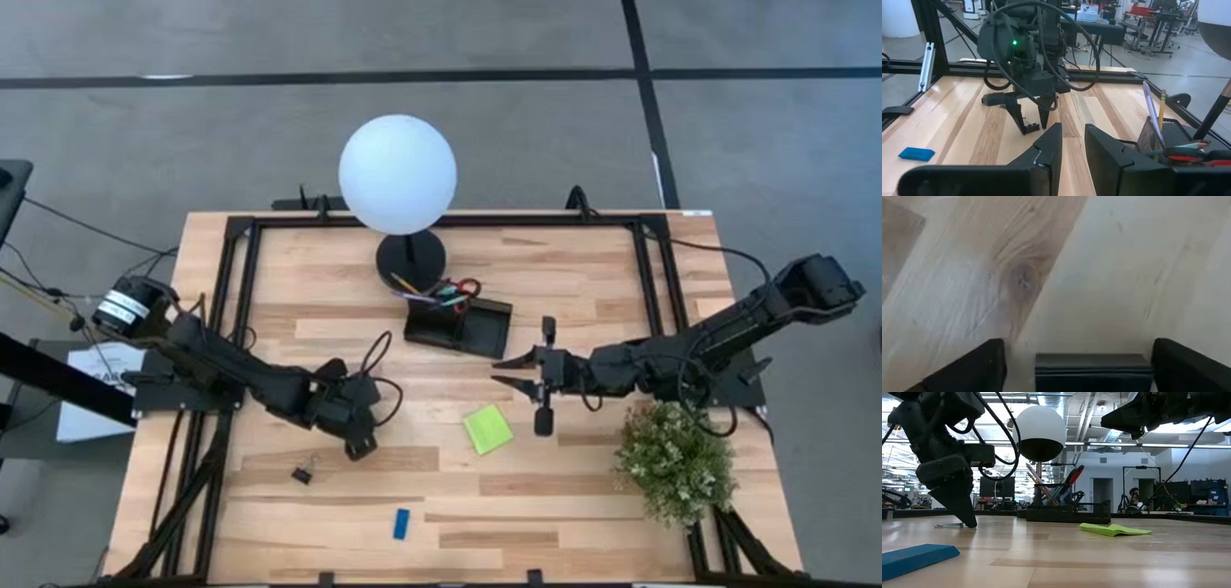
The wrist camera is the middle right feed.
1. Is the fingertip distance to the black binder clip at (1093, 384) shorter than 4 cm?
yes
